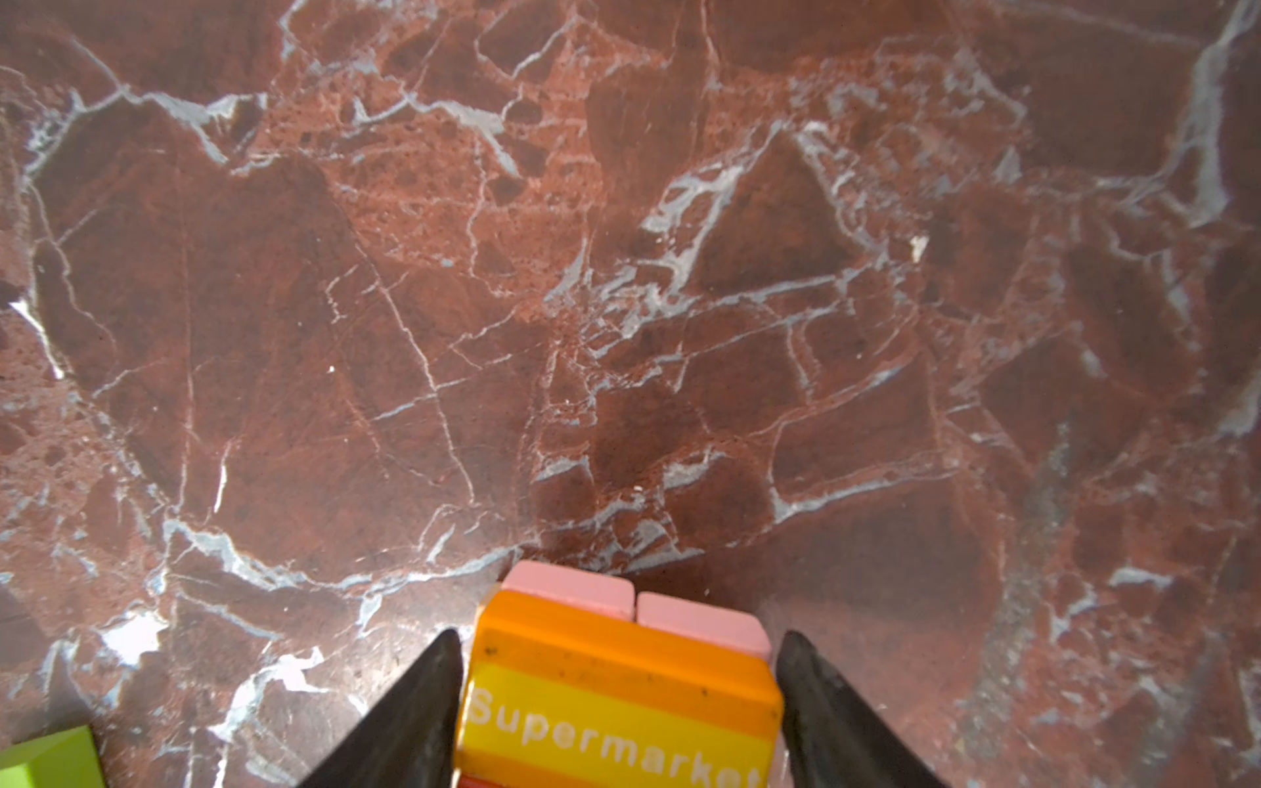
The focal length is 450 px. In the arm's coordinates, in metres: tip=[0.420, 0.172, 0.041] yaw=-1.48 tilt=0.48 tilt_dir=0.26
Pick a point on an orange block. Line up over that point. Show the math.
Orange block: at (617, 709)
Where the gripper would land: (609, 651)
Error right in the picture ~ 0.003 m
Error up in the picture ~ -0.002 m
Picture right, in the arm's axes = (cos(yaw), sin(yaw)) = (cos(-1.48), sin(-1.48)) = (0.091, -0.996)
Picture up, in the arm's axes = (-sin(yaw), cos(yaw)) = (0.996, 0.091)
Move = error right * picture right + error up * picture up = 0.003 * (0.091, -0.996) + (-0.002) * (0.996, 0.091) = (-0.002, -0.003) m
New position = tip + move = (0.420, 0.172) + (-0.002, -0.003) = (0.418, 0.169) m
Distance to move = sqrt((-0.002)**2 + (-0.003)**2) = 0.004 m
Lined up before the move (within 0.02 m)? 0.004 < 0.02, so yes
